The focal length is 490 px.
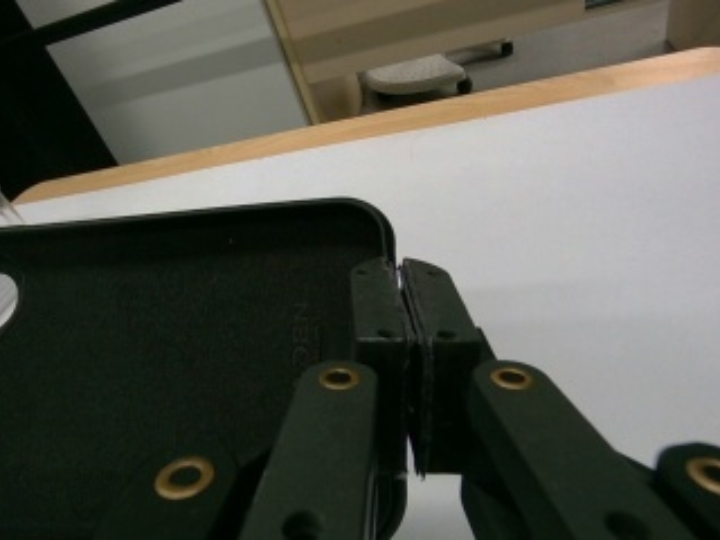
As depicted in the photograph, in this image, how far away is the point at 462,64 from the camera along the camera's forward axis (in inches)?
79.56

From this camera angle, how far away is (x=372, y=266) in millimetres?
110

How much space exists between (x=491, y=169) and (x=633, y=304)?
0.142 meters

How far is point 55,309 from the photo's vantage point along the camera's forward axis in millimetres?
143

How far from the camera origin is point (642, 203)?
0.264 metres

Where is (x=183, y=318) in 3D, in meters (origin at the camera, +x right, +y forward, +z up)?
(-0.049, 0.134, -0.013)

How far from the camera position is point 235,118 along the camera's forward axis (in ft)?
5.150

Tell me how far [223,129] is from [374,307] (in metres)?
1.650

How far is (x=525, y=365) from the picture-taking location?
0.240ft

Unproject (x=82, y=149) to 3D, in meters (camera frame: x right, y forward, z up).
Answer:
(-0.840, 1.456, 0.364)

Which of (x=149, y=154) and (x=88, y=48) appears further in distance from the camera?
(x=149, y=154)

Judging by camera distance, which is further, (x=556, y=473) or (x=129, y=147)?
(x=129, y=147)

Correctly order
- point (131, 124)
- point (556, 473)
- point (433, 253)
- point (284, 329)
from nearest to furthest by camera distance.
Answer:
point (556, 473) → point (284, 329) → point (433, 253) → point (131, 124)

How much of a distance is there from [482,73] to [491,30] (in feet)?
2.165

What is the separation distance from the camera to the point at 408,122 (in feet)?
1.516

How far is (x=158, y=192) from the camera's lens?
463mm

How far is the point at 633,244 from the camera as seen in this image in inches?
9.64

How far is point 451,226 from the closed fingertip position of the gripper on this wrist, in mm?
195

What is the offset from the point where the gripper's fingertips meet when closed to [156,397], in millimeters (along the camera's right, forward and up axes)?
(-56, 3, -24)

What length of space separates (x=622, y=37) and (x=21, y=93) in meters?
1.996

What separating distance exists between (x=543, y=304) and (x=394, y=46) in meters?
1.311

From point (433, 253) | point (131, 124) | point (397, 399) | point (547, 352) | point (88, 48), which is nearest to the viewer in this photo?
point (397, 399)

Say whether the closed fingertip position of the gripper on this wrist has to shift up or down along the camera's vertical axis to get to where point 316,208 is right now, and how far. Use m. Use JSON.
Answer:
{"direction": "up", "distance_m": 0.024}

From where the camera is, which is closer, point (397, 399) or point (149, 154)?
point (397, 399)

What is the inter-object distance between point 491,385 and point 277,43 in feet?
4.914

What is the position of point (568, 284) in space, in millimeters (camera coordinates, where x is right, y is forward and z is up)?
(101, 239, -7)

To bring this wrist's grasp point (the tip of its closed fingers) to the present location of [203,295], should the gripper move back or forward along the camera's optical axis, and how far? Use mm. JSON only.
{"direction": "forward", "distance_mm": 26}
